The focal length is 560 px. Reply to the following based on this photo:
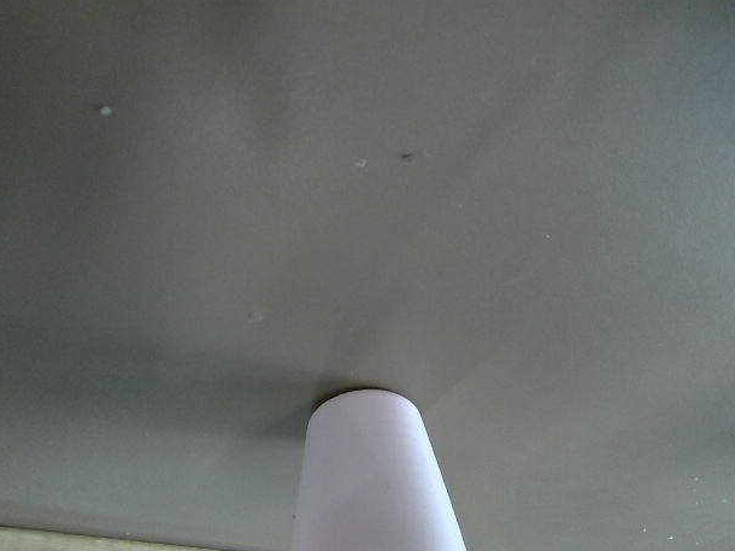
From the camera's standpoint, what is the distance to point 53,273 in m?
0.20

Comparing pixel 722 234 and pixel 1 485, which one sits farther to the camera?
pixel 1 485

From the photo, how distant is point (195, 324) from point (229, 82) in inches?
4.23

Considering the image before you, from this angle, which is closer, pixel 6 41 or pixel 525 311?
pixel 6 41

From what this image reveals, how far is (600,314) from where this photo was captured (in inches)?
9.66

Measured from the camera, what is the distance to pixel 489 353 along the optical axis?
26.0 centimetres

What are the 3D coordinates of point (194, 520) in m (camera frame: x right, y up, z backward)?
(-0.110, -0.156, -0.356)

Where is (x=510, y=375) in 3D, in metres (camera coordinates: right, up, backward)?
(0.070, -0.049, -0.273)

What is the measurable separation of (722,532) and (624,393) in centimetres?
27.3

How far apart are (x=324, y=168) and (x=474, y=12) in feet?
0.21

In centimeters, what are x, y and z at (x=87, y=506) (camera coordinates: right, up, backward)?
(-16.6, -13.7, -33.2)

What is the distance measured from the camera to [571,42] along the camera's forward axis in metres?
0.16

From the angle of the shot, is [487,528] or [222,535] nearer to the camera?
[222,535]

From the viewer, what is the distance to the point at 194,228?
19.4 centimetres

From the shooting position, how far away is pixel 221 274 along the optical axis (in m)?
0.21

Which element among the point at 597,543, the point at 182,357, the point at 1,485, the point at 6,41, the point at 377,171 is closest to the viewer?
the point at 6,41

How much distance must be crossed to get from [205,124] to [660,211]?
0.16 meters

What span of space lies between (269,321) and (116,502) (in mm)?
186

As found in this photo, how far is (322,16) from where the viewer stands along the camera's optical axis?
0.15m

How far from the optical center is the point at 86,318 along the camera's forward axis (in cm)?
22.1

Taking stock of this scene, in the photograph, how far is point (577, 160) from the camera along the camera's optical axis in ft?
0.61

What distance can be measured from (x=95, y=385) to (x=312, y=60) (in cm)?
18.0

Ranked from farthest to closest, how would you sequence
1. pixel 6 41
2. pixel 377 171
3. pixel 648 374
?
1. pixel 648 374
2. pixel 377 171
3. pixel 6 41
